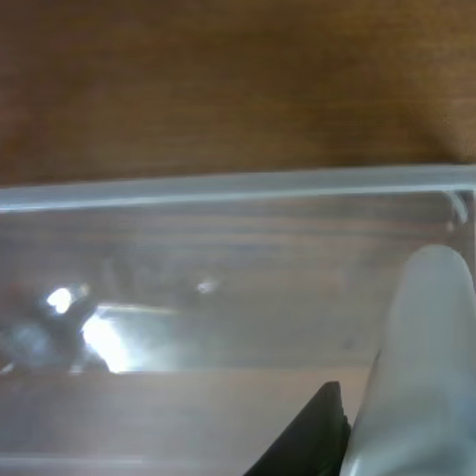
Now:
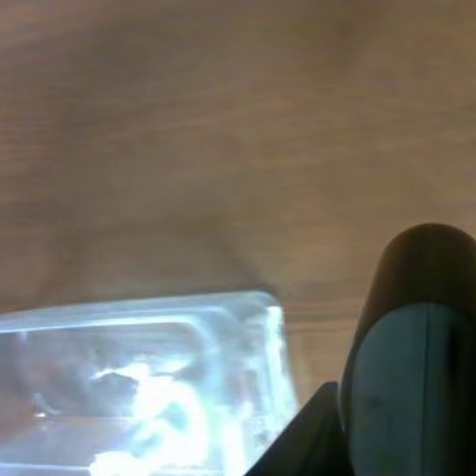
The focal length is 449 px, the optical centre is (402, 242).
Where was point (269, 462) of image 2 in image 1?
on the gripper
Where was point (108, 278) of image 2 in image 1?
[146, 141]
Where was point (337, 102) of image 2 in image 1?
out of view
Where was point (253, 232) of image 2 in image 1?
[444, 64]
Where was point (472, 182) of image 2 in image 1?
out of view
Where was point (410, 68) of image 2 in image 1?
out of view
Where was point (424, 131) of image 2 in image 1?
out of view
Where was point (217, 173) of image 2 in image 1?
out of view
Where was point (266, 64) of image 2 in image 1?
out of view
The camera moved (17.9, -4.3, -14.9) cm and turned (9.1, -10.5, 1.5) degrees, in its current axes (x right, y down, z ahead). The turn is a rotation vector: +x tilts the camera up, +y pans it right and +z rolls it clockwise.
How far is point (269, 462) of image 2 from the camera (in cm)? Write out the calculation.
Same point in image 1: it moves with the camera, so can't triangulate
Estimated depth ≈ 6.2 cm
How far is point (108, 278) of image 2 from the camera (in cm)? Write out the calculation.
Same point in image 1: (146, 141)
Lens distortion: small
Without the rotation = (146, 141) rotated by (-9.1, 10.5, -1.5) degrees = (248, 224)
Parallax in x = 248 - 108 = 140 px
Pixels from centre = 248 - 402 = -154 px
Depth = (focal length · move right - pixels from centre · move ahead) / parallax = (449 · 17.9 - (-154) · (-14.9)) / 140 = (8037.1 - 2294.6) / 140 = 5742.5 / 140 = 41.0 cm
